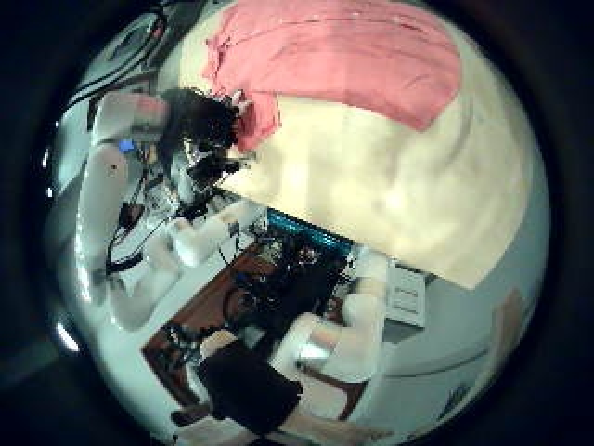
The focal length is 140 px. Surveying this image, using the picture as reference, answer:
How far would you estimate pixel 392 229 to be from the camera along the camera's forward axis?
26.3cm

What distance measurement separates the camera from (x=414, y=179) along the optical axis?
19.3 cm

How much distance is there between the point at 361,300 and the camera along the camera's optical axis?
228mm

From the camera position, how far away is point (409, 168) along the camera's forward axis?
0.190m

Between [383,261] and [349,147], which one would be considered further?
[383,261]

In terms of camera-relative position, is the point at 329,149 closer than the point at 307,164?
Yes

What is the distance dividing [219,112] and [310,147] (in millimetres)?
200

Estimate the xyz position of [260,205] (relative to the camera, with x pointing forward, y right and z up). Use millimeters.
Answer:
(505, -115, 52)

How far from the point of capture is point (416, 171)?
0.185m

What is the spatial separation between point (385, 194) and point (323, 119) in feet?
0.607

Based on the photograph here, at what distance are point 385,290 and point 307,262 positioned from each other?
0.456 m

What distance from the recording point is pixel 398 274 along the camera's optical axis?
961mm

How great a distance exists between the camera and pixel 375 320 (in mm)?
187

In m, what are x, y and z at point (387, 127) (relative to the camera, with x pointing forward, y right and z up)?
(0.178, 0.159, 0.154)

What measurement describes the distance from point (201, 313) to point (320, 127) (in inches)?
71.00

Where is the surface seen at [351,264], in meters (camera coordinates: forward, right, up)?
(0.418, 0.191, -0.146)

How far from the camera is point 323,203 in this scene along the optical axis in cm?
32.8

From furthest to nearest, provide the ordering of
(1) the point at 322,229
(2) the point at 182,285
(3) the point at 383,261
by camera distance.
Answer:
(2) the point at 182,285 → (1) the point at 322,229 → (3) the point at 383,261

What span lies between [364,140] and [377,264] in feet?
0.872

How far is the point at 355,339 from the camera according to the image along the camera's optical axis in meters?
0.164

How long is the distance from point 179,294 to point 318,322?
1876mm

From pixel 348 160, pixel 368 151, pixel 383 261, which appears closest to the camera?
pixel 368 151

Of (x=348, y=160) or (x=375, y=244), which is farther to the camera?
(x=375, y=244)
